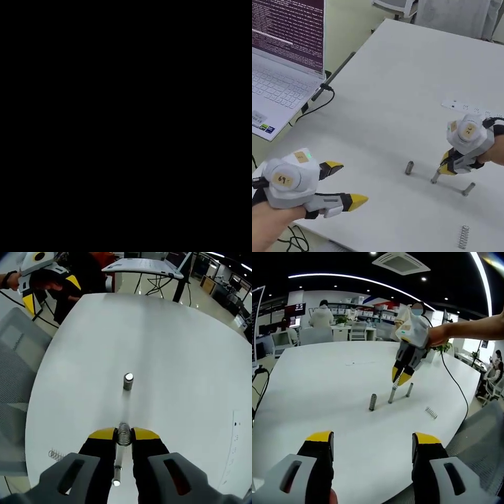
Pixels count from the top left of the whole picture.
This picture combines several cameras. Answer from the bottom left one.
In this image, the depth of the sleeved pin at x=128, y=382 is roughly 17 centimeters.
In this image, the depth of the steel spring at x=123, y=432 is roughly 11 centimeters.
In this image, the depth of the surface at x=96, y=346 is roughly 25 centimeters.
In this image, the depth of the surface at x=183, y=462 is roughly 4 centimeters.
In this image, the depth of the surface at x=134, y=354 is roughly 25 centimeters.
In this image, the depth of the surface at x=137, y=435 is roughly 9 centimeters.
